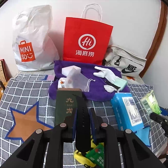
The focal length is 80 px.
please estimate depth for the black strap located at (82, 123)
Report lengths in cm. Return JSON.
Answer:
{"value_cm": 9.8}
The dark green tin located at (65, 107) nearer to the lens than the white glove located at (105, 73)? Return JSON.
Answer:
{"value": true}
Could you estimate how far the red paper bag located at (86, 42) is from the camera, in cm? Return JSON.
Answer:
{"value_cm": 35.6}
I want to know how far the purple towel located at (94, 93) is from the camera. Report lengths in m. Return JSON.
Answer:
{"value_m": 0.289}
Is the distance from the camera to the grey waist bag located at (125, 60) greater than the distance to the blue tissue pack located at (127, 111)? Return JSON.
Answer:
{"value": true}
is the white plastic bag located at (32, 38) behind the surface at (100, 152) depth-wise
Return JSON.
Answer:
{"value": true}
